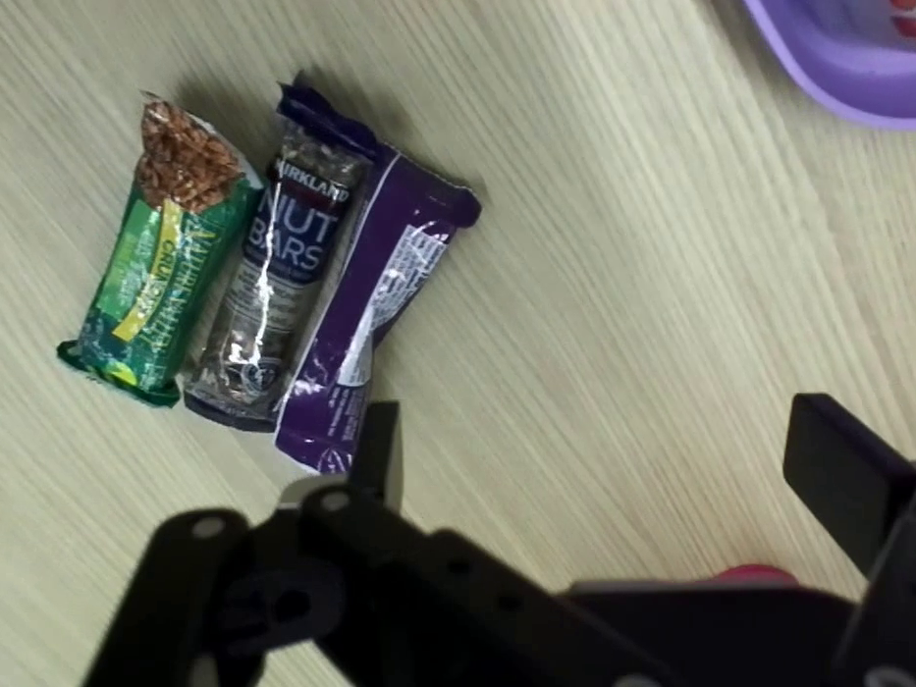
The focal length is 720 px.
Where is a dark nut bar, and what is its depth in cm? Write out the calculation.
Position in the image: (282, 264)
Opposite edges: (231, 425), (332, 108)
Span in the image = sqrt((332 - 231)^2 + (425 - 108)^2) = 333 px
True span ≈ 14.2 cm
Distance = focal length * true span / span in the image = 720 * 14.2 / 333 = 30.7 cm
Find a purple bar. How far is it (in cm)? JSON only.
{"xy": [381, 294], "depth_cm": 28.7}
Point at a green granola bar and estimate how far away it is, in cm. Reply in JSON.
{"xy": [154, 284], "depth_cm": 28.2}
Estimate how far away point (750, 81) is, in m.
0.27
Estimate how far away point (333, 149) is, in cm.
27.1
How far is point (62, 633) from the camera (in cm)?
40.0
